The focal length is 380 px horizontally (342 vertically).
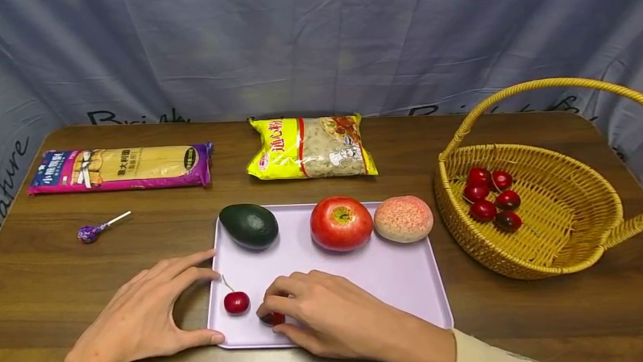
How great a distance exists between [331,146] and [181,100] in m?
0.28

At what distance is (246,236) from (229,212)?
0.05 metres

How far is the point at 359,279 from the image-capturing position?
1.809 feet

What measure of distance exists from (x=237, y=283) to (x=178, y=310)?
8.4 cm

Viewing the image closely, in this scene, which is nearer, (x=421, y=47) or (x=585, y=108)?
(x=421, y=47)

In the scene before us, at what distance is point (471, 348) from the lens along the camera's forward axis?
39.0cm

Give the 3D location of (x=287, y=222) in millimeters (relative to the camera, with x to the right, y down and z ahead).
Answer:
(-51, 68, 559)

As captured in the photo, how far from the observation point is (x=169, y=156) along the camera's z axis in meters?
0.60

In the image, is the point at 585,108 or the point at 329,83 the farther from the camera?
the point at 585,108

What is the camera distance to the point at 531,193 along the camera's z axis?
2.035 ft

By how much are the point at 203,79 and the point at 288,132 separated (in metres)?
0.17

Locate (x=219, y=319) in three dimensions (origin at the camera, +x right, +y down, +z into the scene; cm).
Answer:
(-13.0, 19.6, 47.5)

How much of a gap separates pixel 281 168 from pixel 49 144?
0.43 m

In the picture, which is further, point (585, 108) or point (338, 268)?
point (585, 108)

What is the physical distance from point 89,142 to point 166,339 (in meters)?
0.42

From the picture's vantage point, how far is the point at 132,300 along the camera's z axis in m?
0.41

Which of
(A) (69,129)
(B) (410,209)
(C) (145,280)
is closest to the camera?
(C) (145,280)

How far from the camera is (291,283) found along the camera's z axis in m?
0.42

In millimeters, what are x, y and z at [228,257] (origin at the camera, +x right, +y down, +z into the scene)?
(-131, 120, 525)

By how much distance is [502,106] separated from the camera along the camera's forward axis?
2.450ft

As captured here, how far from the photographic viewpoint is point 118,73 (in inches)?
22.61

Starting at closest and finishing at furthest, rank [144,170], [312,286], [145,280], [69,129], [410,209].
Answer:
1. [312,286]
2. [145,280]
3. [410,209]
4. [144,170]
5. [69,129]

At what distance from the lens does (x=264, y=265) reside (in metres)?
0.52
